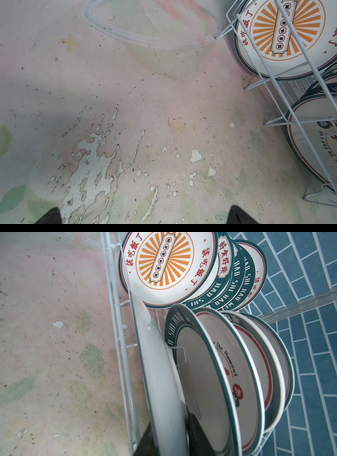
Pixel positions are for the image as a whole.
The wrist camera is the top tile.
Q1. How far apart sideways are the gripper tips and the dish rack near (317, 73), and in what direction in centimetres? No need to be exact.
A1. 23 cm to the right

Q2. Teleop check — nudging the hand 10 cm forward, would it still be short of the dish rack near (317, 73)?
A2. yes

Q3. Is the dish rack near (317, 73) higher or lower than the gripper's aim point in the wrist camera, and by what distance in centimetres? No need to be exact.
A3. 3 cm up

